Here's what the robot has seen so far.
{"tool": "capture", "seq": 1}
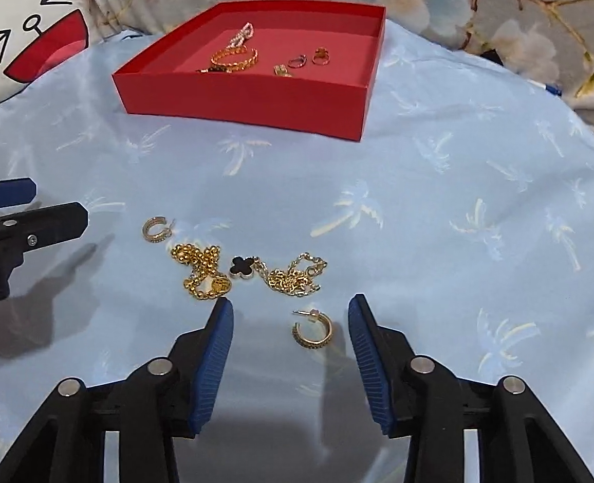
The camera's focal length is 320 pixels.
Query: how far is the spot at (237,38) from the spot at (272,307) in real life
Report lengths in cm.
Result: Around 36.0 cm.
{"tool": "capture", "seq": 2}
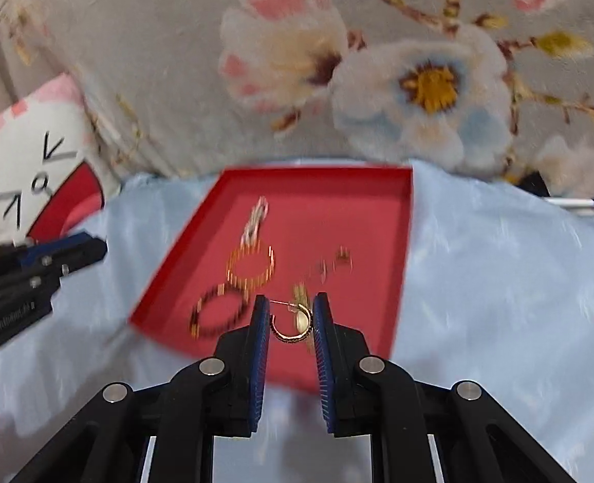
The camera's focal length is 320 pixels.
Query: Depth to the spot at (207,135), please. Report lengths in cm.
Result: Around 47.1 cm.
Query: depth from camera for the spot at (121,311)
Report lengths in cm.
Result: Around 34.5 cm.
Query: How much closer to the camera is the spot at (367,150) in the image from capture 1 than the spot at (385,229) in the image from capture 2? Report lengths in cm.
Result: 10.3 cm.
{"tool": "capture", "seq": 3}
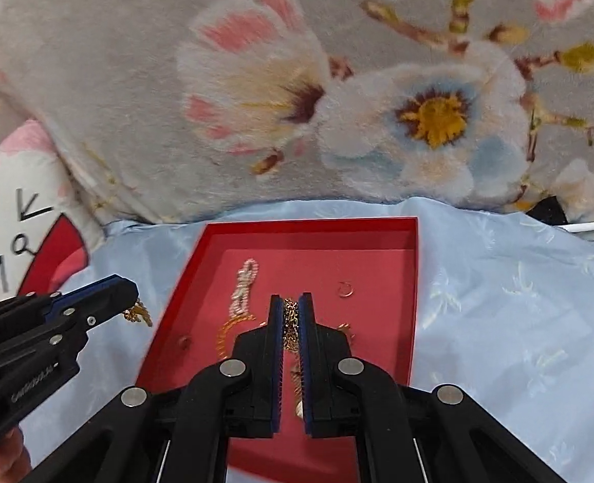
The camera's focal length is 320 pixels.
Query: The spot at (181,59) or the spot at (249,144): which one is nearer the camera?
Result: The spot at (181,59).
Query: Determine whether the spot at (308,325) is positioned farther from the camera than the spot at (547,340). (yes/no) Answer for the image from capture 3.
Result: No.
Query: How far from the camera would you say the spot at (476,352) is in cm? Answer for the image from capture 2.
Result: Around 23.1 cm.
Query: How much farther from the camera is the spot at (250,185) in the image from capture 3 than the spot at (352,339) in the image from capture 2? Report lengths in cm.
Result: 31.9 cm.
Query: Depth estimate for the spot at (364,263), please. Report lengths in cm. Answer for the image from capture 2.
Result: Around 31.6 cm.
